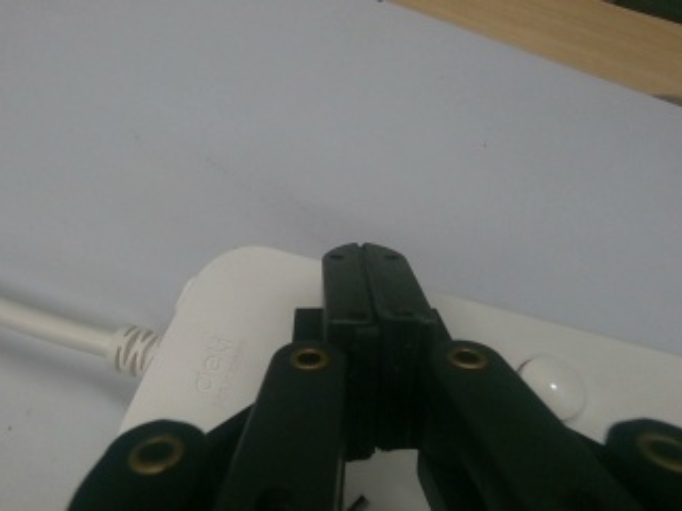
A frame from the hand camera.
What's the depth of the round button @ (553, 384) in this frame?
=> That's 0.105 meters.
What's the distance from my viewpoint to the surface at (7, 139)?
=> Looks like 0.174 meters.
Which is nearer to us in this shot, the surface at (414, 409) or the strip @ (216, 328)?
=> The surface at (414, 409) is in front.
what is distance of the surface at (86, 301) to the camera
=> About 0.142 meters.
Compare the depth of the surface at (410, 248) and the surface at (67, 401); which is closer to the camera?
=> The surface at (67, 401) is in front.
